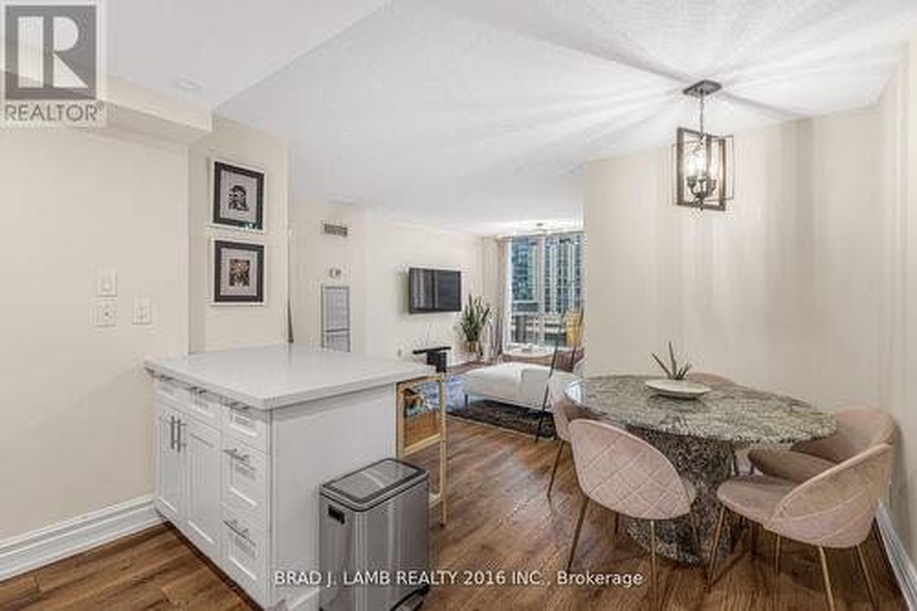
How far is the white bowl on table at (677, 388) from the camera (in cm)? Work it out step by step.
Edges: (645, 385), (710, 388)
Actual size ≈ 34.1 cm
Size in the image = √((710 - 645)² + (388 - 385)²) = 65 px
Focal length ≈ 410 px
Depth = focal length · actual size / size in the image = 410 · 34.1 / 65 = 215.1 cm
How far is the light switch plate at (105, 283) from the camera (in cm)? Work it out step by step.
Edges: (106, 269), (106, 297)
Actual size ≈ 14.2 cm
Size in the image = 297 - 269 = 28 px
Depth = focal length · actual size / size in the image = 410 · 14.2 / 28 = 207.9 cm
